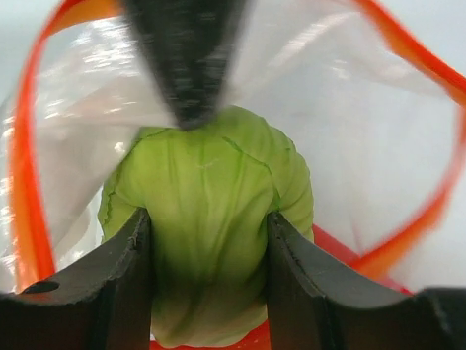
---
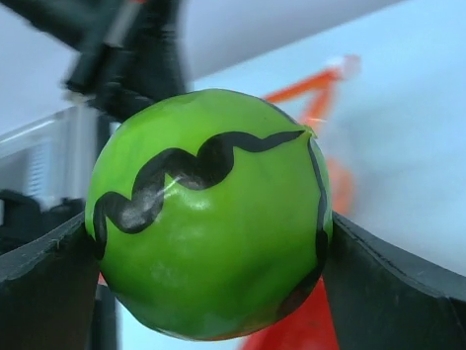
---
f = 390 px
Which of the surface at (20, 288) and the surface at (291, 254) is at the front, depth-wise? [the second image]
The surface at (20, 288).
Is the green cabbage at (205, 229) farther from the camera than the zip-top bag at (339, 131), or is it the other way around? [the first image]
The zip-top bag.
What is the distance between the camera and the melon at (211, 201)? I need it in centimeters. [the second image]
10.0 cm.
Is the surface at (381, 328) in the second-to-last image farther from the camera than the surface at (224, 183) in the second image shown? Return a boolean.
False
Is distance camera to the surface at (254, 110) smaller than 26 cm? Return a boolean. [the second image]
True
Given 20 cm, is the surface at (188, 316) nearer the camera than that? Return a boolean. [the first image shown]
True
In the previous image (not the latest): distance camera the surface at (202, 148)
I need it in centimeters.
12.1 cm.
